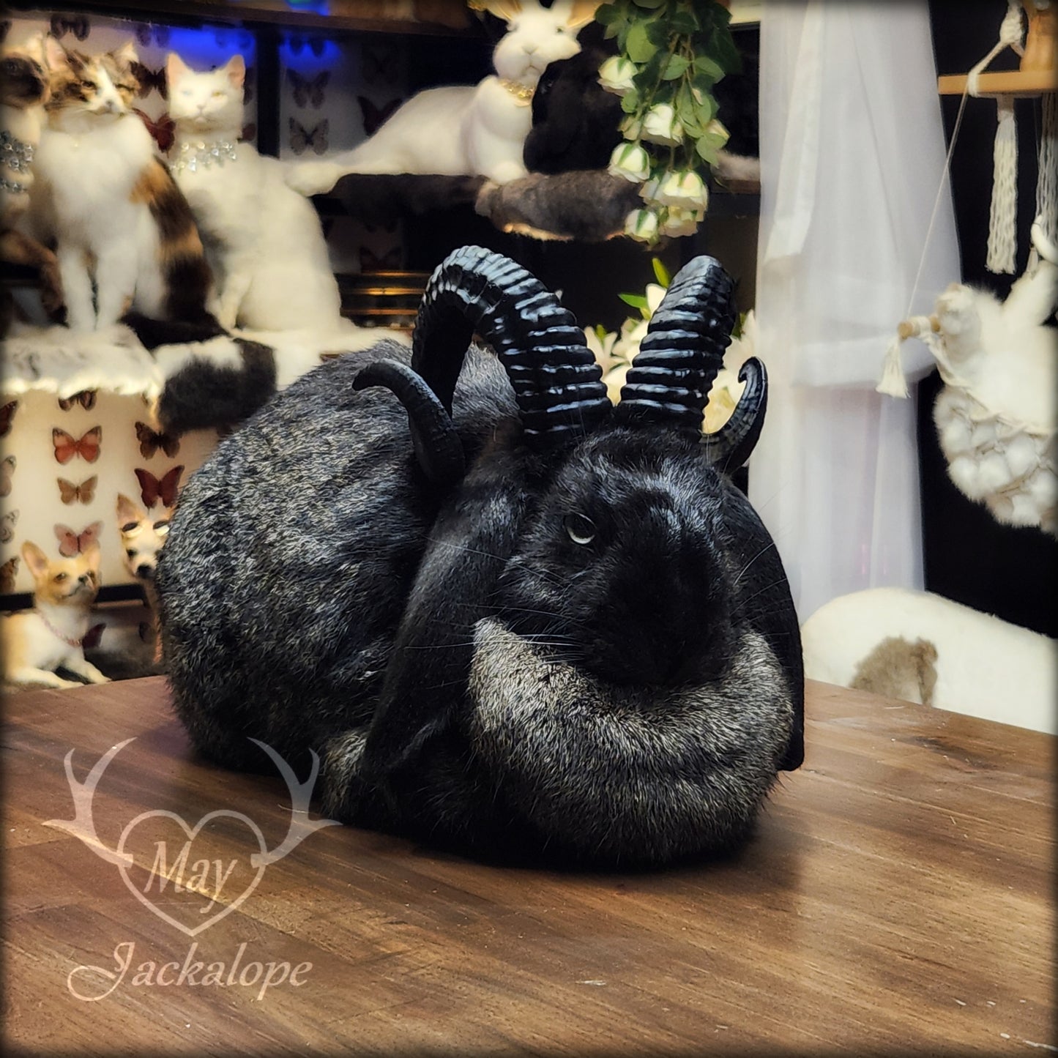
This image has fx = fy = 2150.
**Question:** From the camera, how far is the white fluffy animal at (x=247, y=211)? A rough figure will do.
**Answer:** In camera coordinates, the white fluffy animal at (x=247, y=211) has a depth of 2.3 m.

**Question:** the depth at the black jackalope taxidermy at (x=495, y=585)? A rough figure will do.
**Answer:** The distance between the lens and the black jackalope taxidermy at (x=495, y=585) is 1.3 m.

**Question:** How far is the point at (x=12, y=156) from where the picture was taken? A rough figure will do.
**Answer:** The range from the camera to the point at (x=12, y=156) is 2.1 m.

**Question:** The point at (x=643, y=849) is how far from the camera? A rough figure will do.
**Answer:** In camera coordinates, the point at (x=643, y=849) has a depth of 1.3 m.

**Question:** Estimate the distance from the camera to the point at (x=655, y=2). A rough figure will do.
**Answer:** The camera's distance to the point at (x=655, y=2) comes out to 2.0 m.

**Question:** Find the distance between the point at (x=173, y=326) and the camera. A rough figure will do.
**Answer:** From the viewpoint of this photo, the point at (x=173, y=326) is 2.3 m away.

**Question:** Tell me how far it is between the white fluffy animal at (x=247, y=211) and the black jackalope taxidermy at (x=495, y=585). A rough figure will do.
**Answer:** The black jackalope taxidermy at (x=495, y=585) lies at a distance from the white fluffy animal at (x=247, y=211) of about 1.1 m.

